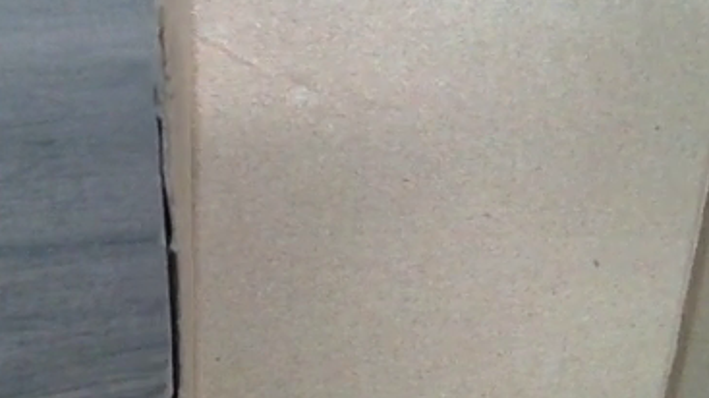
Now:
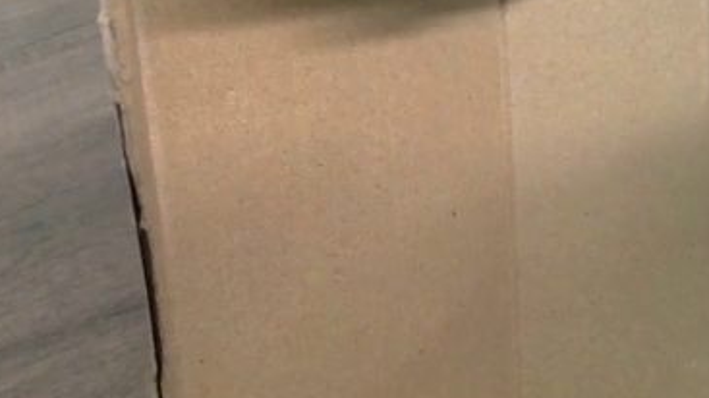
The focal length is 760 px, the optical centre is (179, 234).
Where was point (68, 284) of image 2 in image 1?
[70, 205]
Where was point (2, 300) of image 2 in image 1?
[4, 203]
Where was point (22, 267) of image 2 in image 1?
[27, 177]
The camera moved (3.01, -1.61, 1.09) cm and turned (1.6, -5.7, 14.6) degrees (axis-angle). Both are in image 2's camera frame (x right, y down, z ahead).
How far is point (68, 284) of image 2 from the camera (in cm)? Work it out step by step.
In image 1: (70, 205)
Lens distortion: small
With the camera's turn undone = (70, 205) rotated by (-1.6, 5.7, -14.6) degrees = (144, 245)
Shift in x = 144 − 68 = 76 px
Pixels from centre = 144 − 179 = -35 px
Depth = (focal length × move right − pixels from centre × move ahead) / shift = (760 × 3.01 − (-35) × 1.09) / 76 = (2287.6 − (-38.15)) / 76 = 2325.75 / 76 = 30.6 cm
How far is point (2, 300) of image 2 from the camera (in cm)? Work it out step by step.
In image 1: (4, 203)
Lens distortion: small
With the camera's turn undone = (4, 203) rotated by (-1.6, 5.7, -14.6) degrees = (82, 259)
Shift in x = 82 − 2 = 80 px
Pixels from centre = 82 − 179 = -97 px
Depth = (focal length × move right − pixels from centre × move ahead) / shift = (760 × 3.01 − (-97) × 1.09) / 80 = (2287.6 − (-105.73)) / 80 = 2393.33 / 80 = 29.9 cm
